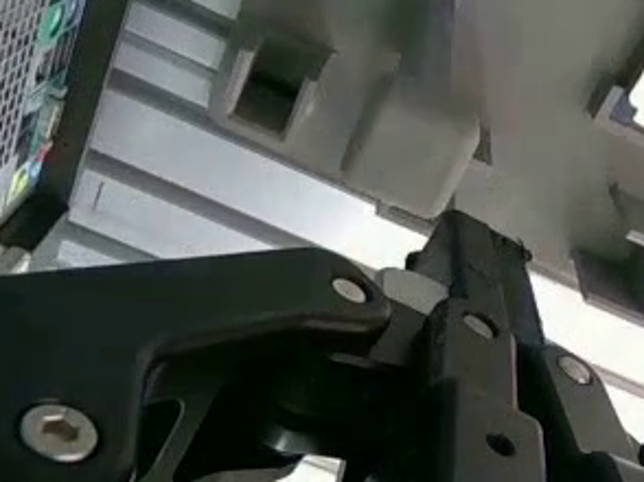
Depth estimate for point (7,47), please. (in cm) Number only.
28.9
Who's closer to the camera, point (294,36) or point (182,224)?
point (294,36)
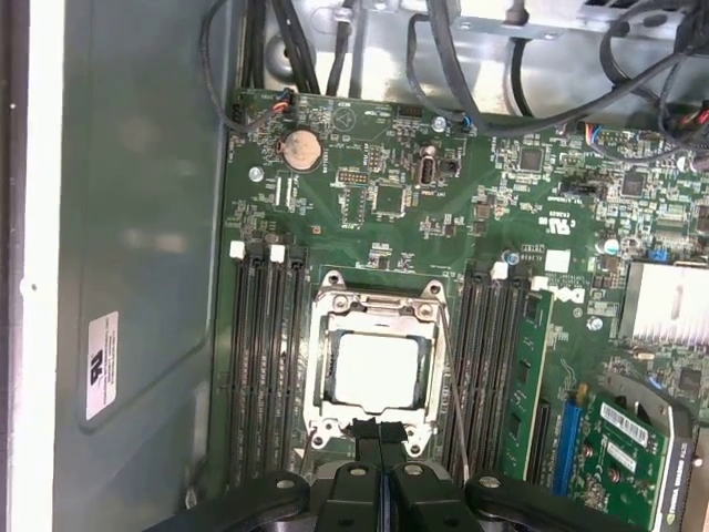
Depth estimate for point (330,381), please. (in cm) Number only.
24.8
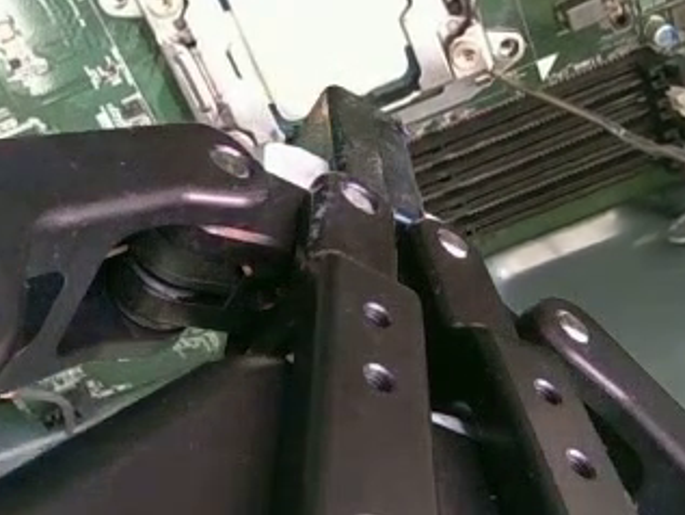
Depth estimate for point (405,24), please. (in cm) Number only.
23.0
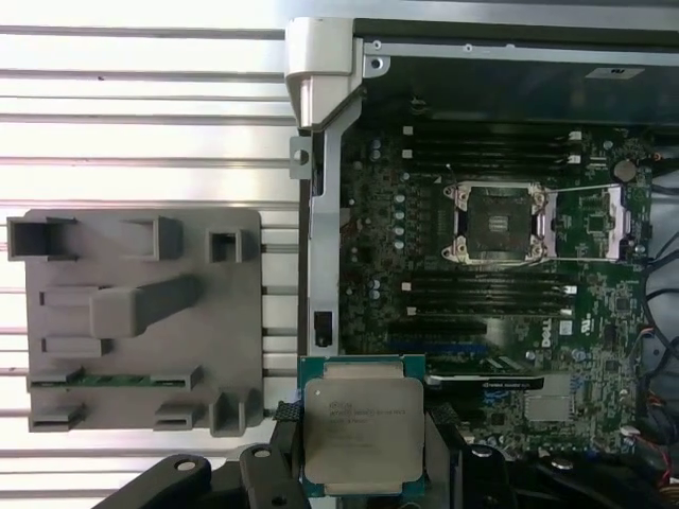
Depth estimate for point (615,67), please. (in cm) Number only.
24.3
